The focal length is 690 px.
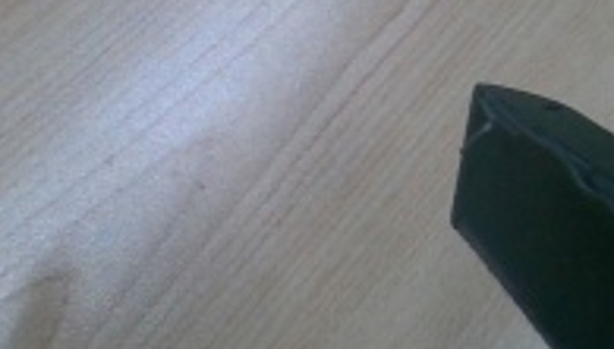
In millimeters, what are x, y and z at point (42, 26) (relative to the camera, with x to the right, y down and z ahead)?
(-59, -33, 145)

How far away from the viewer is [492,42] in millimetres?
168

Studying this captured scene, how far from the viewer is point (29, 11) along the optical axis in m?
0.145

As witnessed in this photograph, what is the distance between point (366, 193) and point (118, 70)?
5.9 centimetres

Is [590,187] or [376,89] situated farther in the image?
[376,89]

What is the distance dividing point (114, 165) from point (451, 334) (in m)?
0.074

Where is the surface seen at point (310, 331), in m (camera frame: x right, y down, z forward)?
(0.000, 0.030, 0.135)

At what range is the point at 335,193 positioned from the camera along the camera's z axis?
0.146 meters

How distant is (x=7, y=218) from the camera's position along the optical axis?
12.9 cm

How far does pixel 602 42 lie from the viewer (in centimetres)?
17.4

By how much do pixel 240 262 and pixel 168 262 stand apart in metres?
0.014

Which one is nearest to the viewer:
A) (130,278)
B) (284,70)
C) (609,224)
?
(609,224)

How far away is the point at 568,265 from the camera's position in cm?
9.0

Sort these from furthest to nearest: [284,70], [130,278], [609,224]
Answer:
[284,70]
[130,278]
[609,224]

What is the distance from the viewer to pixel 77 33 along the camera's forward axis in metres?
0.146

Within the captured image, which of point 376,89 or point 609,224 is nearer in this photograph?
point 609,224

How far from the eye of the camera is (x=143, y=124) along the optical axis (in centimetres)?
14.2

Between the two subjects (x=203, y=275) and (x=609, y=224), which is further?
(x=203, y=275)

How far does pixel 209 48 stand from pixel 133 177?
35mm

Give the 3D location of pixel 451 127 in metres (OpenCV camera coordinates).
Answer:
(0.031, -0.011, 0.157)

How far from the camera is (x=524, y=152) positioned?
9.6 cm
